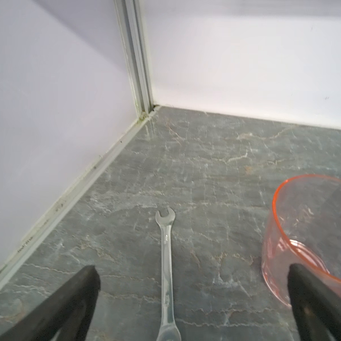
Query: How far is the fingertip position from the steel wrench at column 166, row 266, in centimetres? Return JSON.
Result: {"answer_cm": 11.9}
